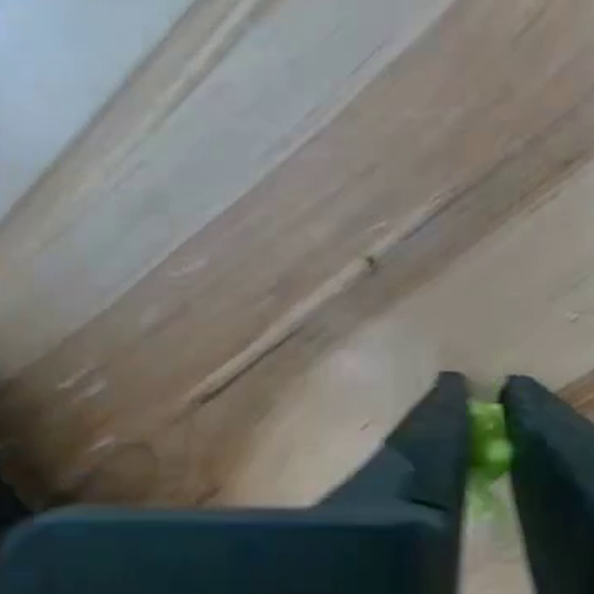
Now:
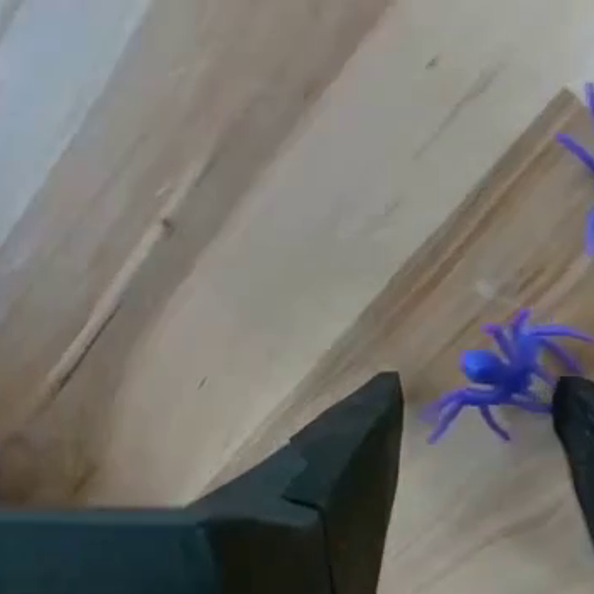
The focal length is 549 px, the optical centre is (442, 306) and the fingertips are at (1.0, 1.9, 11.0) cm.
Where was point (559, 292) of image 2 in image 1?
out of view
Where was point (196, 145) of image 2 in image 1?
[427, 190]
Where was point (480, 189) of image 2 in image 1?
out of view
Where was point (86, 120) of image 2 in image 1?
[312, 139]
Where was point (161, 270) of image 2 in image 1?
[351, 306]
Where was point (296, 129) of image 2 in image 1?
[541, 196]
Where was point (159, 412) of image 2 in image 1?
[308, 447]
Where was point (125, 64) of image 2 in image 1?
[373, 93]
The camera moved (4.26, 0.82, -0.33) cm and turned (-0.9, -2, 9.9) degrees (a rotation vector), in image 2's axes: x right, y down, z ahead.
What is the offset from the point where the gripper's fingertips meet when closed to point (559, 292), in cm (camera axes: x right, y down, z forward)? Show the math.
Same point in image 1: out of view, so can't triangulate
Depth by eye ≈ 9.7 cm
Right of the camera = (x - centre x) * depth / focal length = (559 - 442) * 9.7 / 549 = 2.1 cm
Down from the camera = (y - centre y) * depth / focal length = (292 - 306) * 9.7 / 549 = -0.2 cm
Offset = (right, down, depth) - fingertips = (2.1, -0.2, 9.7) - (1.0, 1.9, 11.0) = (1.1, -2.1, -1.3) cm
Is that point where the fingertips would close? no
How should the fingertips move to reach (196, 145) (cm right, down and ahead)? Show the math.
Same point in image 1: (427, 190)
Lens distortion: small
Corrected for the turn = (427, 190) rotated by (0.9, 2, -9.9) degrees = (426, 184)
Parallax in x = 426 - 196 = 230 px
Pixels from centre = 426 - 442 = -16 px
Depth = (focal length * move right - pixels from centre * move ahead) / parallax = (549 * 4.26 - (-16) * (-0.33)) / 230 = (2338.74 - 5.28) / 230 = 2333.46 / 230 = 10.1 cm
Right of the camera = (x - centre x) * depth / focal length = (196 - 442) * 10.1 / 549 = -4.5 cm
Down from the camera = (y - centre y) * depth / focal length = (145 - 306) * 10.1 / 549 = -3.0 cm
Offset = (right, down, depth) - fingertips = (-4.5, -3.0, 10.1) - (1.0, 1.9, 11.0) = (-5.5, -4.9, -0.9) cm
Is that point where the fingertips would close? no
